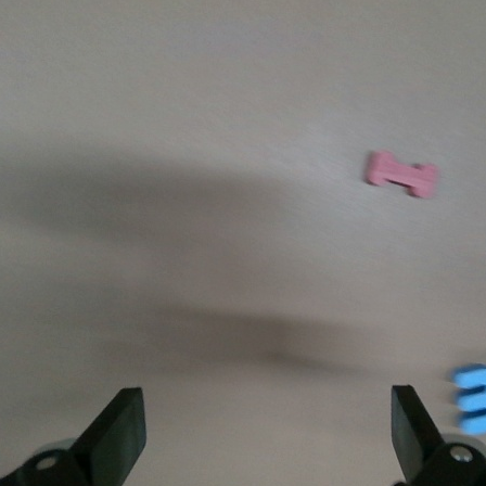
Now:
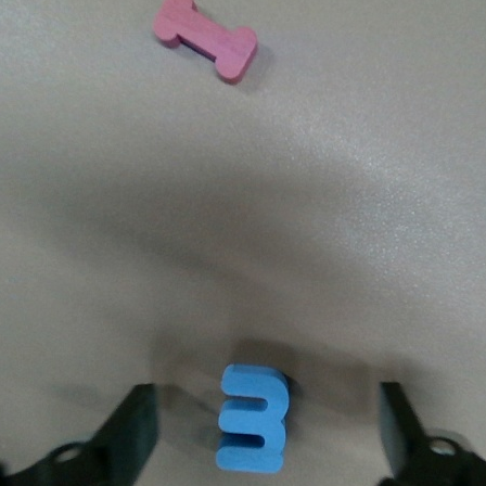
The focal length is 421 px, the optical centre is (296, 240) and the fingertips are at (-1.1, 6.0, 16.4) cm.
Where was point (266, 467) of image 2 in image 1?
out of view
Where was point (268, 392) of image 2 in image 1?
out of view
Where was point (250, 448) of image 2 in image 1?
[483, 417]
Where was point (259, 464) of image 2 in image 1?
out of view
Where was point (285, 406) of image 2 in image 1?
out of view
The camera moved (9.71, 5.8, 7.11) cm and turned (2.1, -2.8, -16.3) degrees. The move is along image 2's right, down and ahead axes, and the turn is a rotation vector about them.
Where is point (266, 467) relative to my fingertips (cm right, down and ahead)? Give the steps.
Same point in image 1: out of view, so can't triangulate
Depth by eye ≈ 14.6 cm
Right of the camera = (x - centre x) · depth / focal length = (266 - 296) · 14.6 / 421 = -1.0 cm
Down from the camera = (y - centre y) · depth / focal length = (467 - 240) · 14.6 / 421 = 7.9 cm
Offset = (right, down, depth) - fingertips = (-1.0, 7.9, 14.6) - (-1.1, 6.0, 16.4) = (0.1, 1.9, -1.8) cm
If I closed now, would that point be between the fingertips? maybe
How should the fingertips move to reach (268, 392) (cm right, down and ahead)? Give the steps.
Same point in image 1: out of view, so can't triangulate
Depth by eye ≈ 14.4 cm
Right of the camera = (x - centre x) · depth / focal length = (268 - 296) · 14.4 / 421 = -1.0 cm
Down from the camera = (y - centre y) · depth / focal length = (392 - 240) · 14.4 / 421 = 5.2 cm
Offset = (right, down, depth) - fingertips = (-1.0, 5.2, 14.4) - (-1.1, 6.0, 16.4) = (0.1, -0.8, -2.0) cm
If I closed now, would that point be between the fingertips? yes
